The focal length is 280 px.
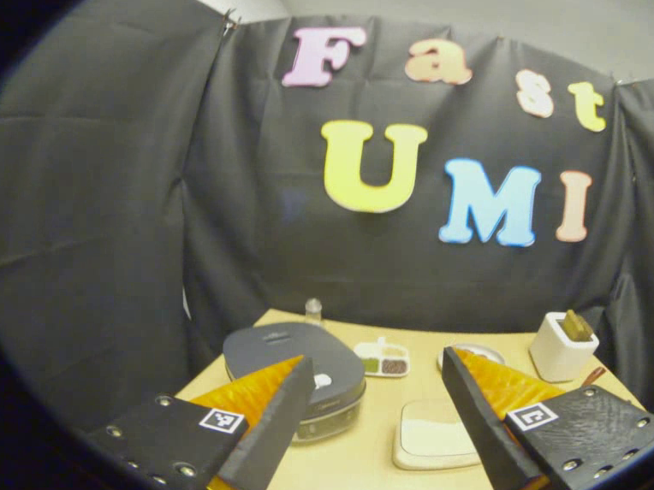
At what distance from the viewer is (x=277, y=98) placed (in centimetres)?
85.7

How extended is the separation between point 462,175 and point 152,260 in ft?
3.653

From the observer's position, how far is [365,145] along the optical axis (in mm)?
829

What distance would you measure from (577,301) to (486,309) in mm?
455

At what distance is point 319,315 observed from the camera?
2.403 ft

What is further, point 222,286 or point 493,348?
point 222,286

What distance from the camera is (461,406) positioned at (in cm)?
9.4

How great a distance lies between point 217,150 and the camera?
0.920m

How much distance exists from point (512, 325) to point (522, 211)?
52.6cm

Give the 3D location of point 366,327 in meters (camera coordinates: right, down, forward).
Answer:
(0.132, 0.334, 0.929)

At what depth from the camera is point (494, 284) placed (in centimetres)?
84.6

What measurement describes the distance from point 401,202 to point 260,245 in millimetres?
542

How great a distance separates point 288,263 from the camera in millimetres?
1010

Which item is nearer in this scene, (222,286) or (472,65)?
(472,65)

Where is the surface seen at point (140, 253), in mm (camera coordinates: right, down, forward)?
(-654, 44, 792)

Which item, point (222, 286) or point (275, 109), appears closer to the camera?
point (275, 109)

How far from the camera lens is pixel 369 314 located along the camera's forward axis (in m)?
0.990

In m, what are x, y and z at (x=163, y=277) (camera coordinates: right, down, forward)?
(-0.611, 0.142, 0.882)

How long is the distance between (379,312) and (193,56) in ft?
4.635

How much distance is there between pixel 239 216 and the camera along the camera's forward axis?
978 mm

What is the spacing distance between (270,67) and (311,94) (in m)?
0.239
